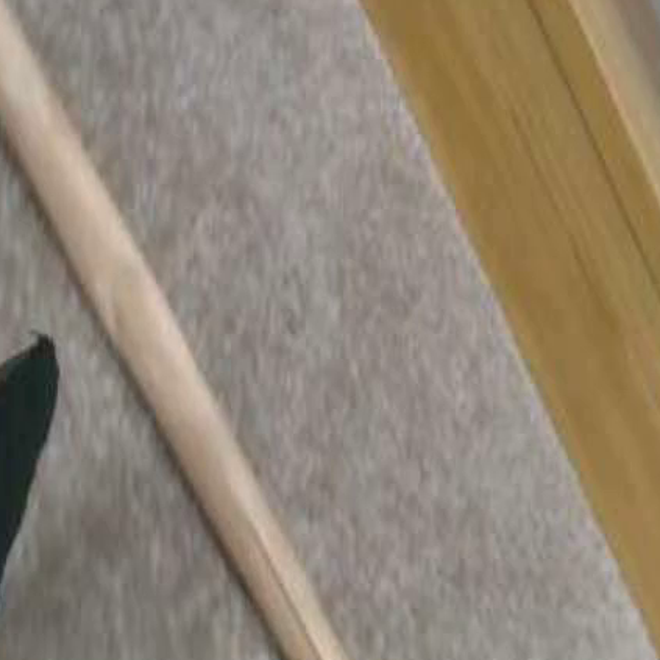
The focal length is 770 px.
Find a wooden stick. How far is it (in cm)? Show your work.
Position in the image: (100, 248)
Edge pixels: (115, 346), (172, 315)
Apparent span = √((172 − 115)² + (346 − 315)²) = 65 px
Physical span ≈ 1.8 cm
Depth = focal length × physical span ÷ apparent span = 770 × 1.8 ÷ 65 = 21.3 cm
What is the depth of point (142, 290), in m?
0.214
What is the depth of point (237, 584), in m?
0.229
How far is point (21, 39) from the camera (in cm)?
20.8
